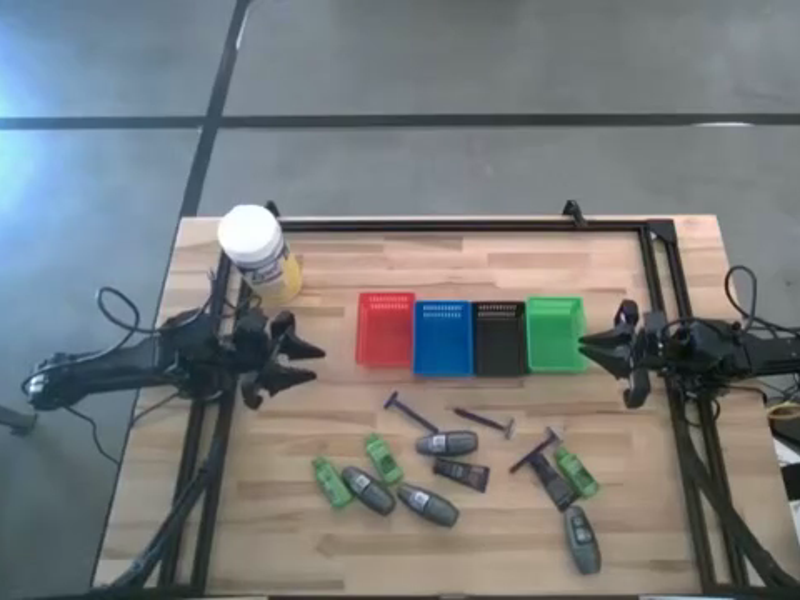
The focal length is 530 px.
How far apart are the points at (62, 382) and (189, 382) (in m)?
0.191
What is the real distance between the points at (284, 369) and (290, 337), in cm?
6.8
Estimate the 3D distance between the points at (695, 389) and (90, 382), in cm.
104.9
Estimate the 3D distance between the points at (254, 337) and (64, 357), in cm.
32.6
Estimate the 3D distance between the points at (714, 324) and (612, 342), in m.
0.159
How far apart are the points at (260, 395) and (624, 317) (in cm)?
62.0
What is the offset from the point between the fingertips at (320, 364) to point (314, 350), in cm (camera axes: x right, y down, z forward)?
-1.5, -2.0, 1.7
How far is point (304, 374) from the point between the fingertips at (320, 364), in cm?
3.7
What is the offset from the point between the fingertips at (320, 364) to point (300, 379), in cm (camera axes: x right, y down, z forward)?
-2.7, 2.1, -2.4
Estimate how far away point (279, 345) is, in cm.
89.3
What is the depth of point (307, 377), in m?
0.847
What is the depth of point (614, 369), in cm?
86.6
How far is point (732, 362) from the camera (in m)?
0.817
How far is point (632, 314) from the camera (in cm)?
88.8
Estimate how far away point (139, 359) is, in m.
0.849
